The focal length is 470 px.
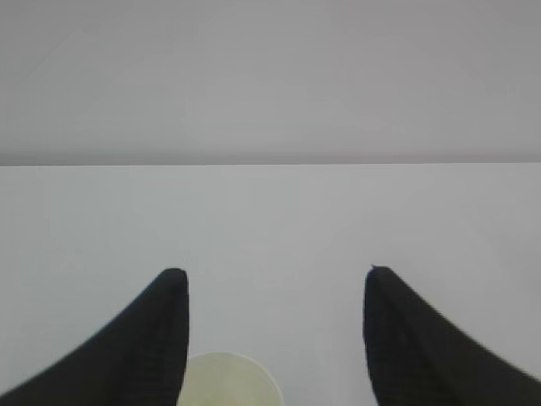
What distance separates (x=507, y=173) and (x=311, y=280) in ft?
1.137

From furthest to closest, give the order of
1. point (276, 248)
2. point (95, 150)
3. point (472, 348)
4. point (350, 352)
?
point (95, 150) > point (276, 248) > point (350, 352) > point (472, 348)

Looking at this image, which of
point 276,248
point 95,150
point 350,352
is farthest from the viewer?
point 95,150

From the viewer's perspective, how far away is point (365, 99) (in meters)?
0.556

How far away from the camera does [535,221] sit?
1.795 ft

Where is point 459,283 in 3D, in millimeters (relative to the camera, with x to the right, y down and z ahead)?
(177, 75, 455)

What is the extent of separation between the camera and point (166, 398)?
103mm

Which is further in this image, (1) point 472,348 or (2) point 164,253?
(2) point 164,253

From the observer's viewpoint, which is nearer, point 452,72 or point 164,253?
point 164,253

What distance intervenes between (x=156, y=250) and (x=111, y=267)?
0.042m

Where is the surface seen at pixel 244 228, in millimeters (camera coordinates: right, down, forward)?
(-27, 25, 484)

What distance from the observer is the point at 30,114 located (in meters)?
0.514

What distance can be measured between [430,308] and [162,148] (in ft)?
1.657

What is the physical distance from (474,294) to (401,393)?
39.1 cm

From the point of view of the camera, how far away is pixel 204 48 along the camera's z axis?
0.485 m

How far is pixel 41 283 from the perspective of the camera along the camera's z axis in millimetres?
401

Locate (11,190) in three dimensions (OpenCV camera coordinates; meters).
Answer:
(-0.265, -0.013, 0.490)

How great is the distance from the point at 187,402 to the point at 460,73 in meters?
0.461

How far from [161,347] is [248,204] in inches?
16.48

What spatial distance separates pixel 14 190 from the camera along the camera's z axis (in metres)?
0.490

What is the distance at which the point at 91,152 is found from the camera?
558mm

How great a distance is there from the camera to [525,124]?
0.617 m

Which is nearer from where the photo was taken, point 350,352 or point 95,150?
point 350,352
